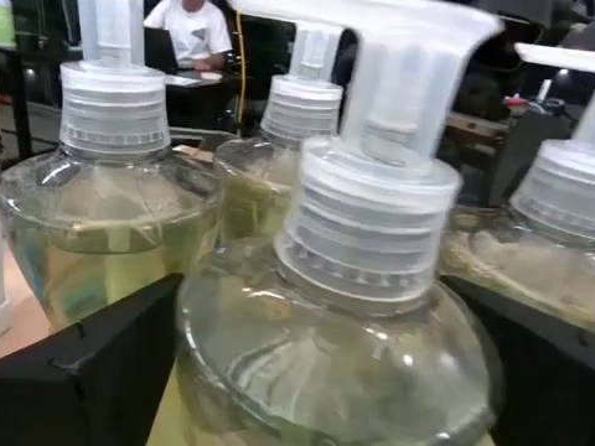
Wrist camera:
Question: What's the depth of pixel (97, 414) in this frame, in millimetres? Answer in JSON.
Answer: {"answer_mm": 61}

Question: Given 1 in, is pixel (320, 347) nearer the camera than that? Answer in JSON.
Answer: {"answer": false}

